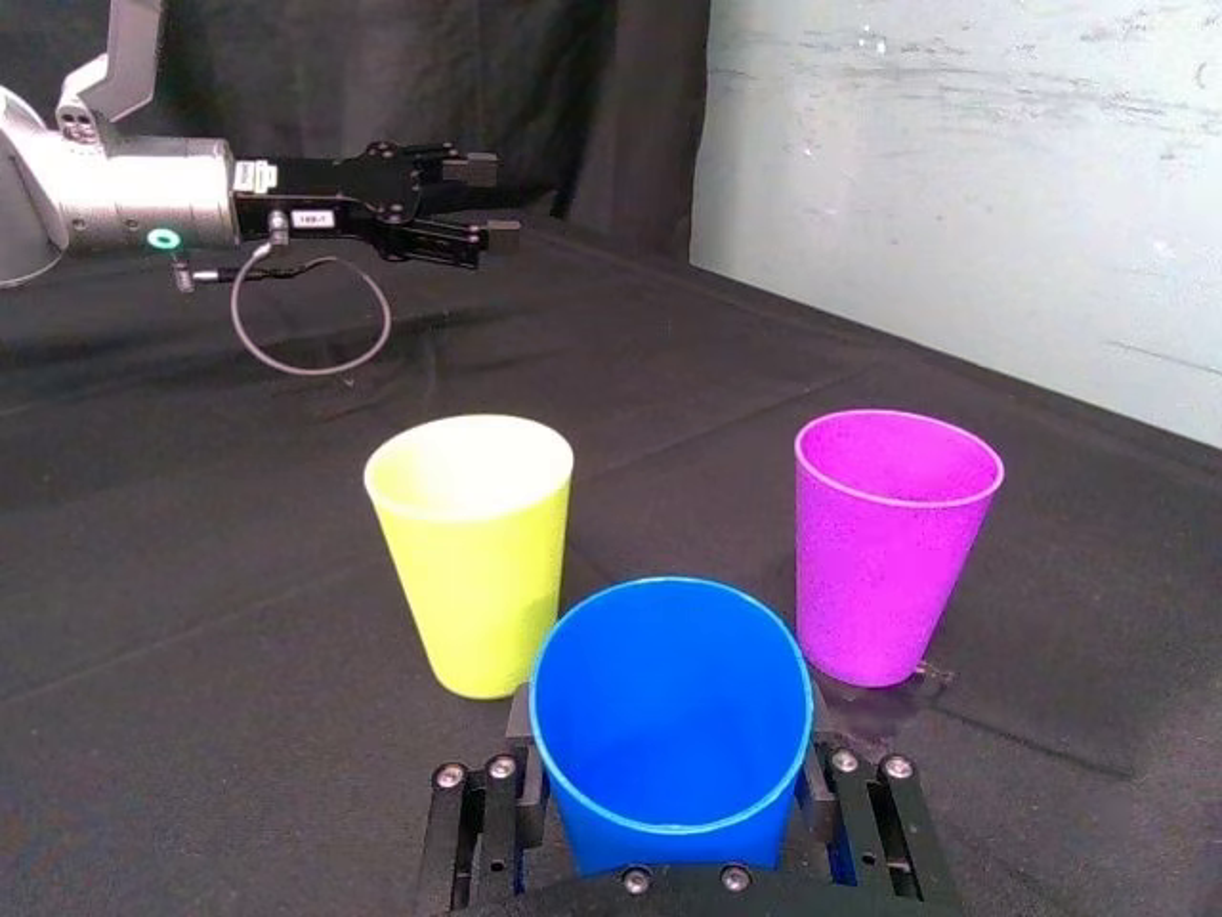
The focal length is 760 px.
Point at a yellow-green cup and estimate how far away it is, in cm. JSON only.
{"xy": [470, 547], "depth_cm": 21.1}
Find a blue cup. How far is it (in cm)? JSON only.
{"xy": [671, 719], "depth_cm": 18.6}
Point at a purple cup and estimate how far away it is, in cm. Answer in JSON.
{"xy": [894, 543], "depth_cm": 21.9}
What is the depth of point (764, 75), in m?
0.907
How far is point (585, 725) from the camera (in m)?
0.180
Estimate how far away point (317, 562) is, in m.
0.323
